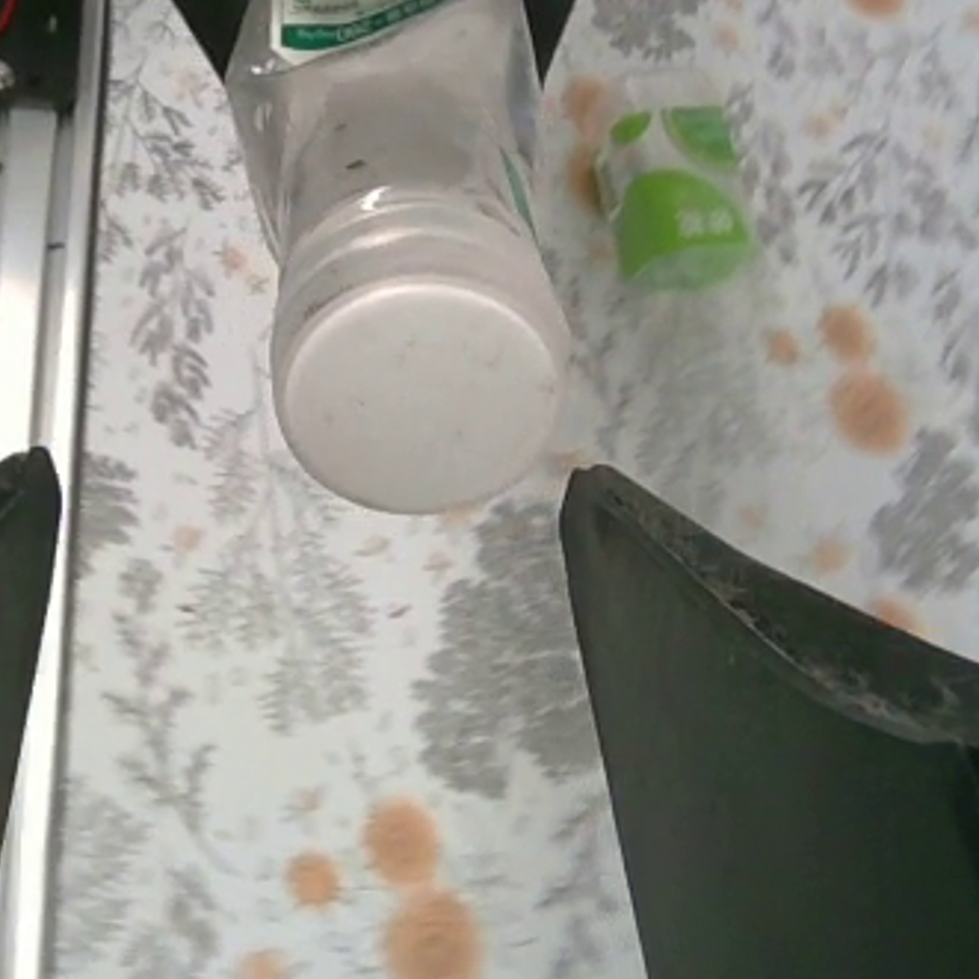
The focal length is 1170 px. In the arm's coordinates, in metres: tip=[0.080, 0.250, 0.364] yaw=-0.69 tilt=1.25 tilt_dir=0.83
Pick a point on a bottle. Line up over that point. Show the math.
Bottle: pixel (385, 84)
Going straight down, the gripper lands at: (169, 697)
Gap right in the image ≈ 0.016 m
Gap up in the image ≈ 0.077 m
Image right, in the arm's axes = (cos(yaw), sin(yaw)) = (cos(-0.69), sin(-0.69)) = (0.771, -0.637)
Image up, in the arm's axes = (-sin(yaw), cos(yaw)) = (0.637, 0.771)
Move = gap right * image right + gap up * image up = 0.016 * (0.771, -0.637) + 0.077 * (0.637, 0.771) = (0.061, 0.049) m
Goal = tip + move = (0.080, 0.250) + (0.061, 0.049) = (0.141, 0.299) m
Distance to move = sqrt(0.061^2 + 0.049^2) = 0.078 m
Already lined up (within 0.02 m)? 0.078 >= 0.02, so no
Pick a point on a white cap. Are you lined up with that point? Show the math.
White cap: pixel (418, 344)
Going straight down, the gripper lands at: (169, 697)
Gap right in the image ≈ 0.012 m
Gap up in the image ≈ 0.017 m
Image right, in the arm's axes = (cos(yaw), sin(yaw)) = (cos(-0.69), sin(-0.69)) = (0.771, -0.637)
Image up, in the arm's axes = (-sin(yaw), cos(yaw)) = (0.637, 0.771)
Move = gap right * image right + gap up * image up = 0.012 * (0.771, -0.637) + 0.017 * (0.637, 0.771) = (0.020, 0.005) m
Goal = tip + move = (0.080, 0.250) + (0.020, 0.005) = (0.100, 0.255) m
Distance to move = sqrt(0.020^2 + 0.005^2) = 0.021 m
Lined up (within 0.02 m)? 0.021 >= 0.02, so no
